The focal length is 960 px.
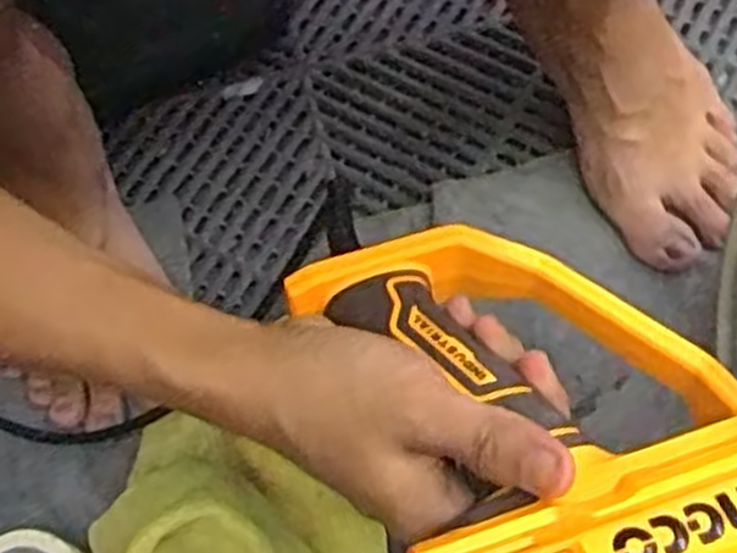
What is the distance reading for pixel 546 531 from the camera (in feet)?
0.967

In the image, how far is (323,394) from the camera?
0.326 m

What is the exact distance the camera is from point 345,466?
1.089ft

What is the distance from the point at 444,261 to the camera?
394 millimetres

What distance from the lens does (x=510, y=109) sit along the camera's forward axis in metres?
0.628

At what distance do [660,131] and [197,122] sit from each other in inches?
11.68

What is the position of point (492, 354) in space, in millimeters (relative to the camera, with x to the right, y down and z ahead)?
(46, 29, 356)

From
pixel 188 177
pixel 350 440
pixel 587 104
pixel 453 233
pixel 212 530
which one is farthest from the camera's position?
pixel 188 177

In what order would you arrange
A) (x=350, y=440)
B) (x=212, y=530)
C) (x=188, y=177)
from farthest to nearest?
(x=188, y=177) > (x=212, y=530) > (x=350, y=440)

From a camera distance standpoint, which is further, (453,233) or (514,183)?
(514,183)

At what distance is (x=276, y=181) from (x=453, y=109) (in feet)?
0.410

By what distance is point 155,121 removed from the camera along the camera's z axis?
64.2cm

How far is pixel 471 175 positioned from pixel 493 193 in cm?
2.8

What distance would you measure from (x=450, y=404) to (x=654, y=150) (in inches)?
12.31

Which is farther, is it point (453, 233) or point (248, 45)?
point (248, 45)

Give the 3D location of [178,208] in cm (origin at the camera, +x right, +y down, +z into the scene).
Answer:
(-12.0, -4.3, 61.8)

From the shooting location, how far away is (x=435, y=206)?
0.589 metres

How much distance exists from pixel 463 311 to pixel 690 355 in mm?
87

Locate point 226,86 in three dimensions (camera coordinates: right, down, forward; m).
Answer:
(-0.094, -0.127, 0.653)

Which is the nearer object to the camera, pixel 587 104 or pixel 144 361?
pixel 144 361

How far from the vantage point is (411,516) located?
0.328 m

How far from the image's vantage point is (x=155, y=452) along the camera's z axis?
1.723ft

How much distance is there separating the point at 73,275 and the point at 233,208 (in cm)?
27.8
